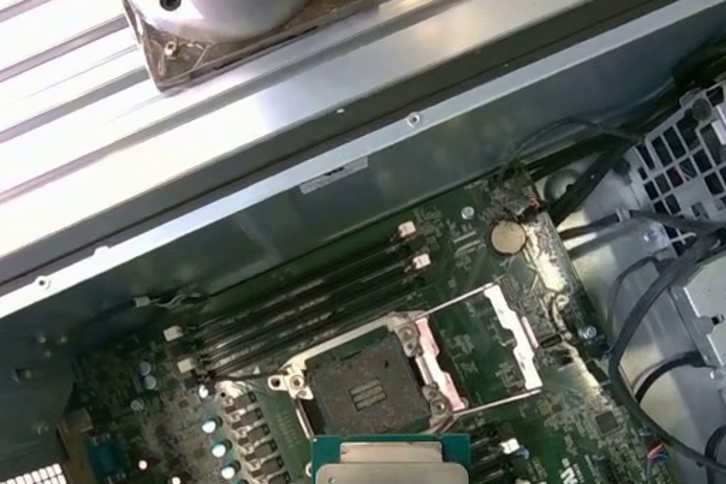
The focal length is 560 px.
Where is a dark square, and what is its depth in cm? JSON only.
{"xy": [367, 392], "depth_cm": 32.9}
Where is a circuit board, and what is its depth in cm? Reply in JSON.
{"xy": [558, 456], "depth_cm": 32.6}
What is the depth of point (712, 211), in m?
0.293
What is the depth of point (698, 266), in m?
0.255
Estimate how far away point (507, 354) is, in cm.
33.1
